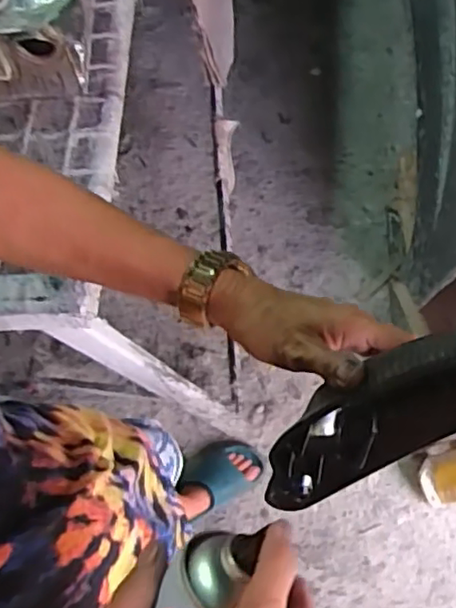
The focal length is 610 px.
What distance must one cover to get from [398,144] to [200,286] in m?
1.467

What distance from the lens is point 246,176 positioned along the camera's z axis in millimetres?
1757

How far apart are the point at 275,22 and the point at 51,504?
1.899m

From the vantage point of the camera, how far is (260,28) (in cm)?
198.6

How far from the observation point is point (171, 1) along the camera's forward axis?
196.3cm

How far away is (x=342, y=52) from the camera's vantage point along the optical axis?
188.7 cm

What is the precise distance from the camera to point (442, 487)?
1.285m

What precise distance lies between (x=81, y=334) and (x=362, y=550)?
93.2 cm

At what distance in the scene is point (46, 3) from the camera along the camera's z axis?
79.6 cm

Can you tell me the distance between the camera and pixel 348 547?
136.5cm

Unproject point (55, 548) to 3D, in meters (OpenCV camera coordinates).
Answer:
(-0.101, 0.153, 0.399)

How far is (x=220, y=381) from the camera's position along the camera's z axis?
1535mm

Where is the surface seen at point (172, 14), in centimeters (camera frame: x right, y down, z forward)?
(-13.5, -86.2, 195.6)

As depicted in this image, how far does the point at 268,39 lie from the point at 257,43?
0.039 m

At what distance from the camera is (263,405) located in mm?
1490

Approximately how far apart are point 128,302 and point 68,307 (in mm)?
961

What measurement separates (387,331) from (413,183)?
54.25 inches

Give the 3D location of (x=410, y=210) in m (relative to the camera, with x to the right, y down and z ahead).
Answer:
(0.512, -0.257, 1.619)
